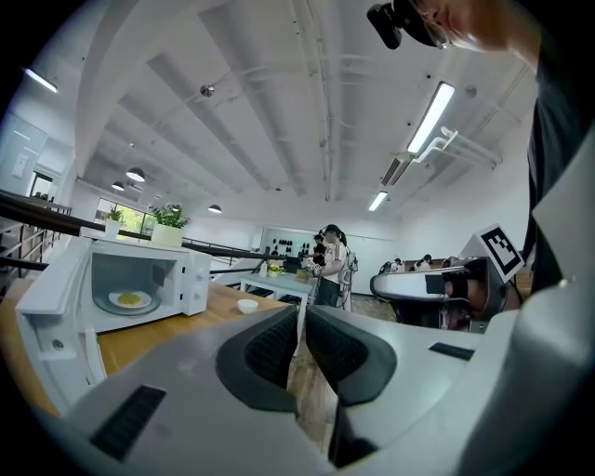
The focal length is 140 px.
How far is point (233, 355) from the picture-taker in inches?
1.88

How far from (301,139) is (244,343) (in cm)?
346.4

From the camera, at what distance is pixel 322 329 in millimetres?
84

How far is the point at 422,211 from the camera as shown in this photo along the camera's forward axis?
131.48 inches

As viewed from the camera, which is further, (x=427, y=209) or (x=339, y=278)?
(x=427, y=209)

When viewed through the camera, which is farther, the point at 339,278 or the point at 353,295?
the point at 353,295

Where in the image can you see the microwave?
(139, 278)

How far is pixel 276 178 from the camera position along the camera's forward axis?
450.6 cm

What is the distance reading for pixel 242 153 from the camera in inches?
136.18

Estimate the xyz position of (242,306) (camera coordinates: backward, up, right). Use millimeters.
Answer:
(-576, -318, -266)

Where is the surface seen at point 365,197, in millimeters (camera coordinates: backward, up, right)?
(-4435, 1348, 2226)

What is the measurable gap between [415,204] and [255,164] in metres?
5.12

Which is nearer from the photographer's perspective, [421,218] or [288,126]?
[288,126]

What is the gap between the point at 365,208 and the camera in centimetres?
492.5

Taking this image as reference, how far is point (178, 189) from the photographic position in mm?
4670

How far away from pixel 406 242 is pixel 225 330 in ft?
17.51

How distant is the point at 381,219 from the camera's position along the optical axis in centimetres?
476.6

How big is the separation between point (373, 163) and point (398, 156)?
103.3cm
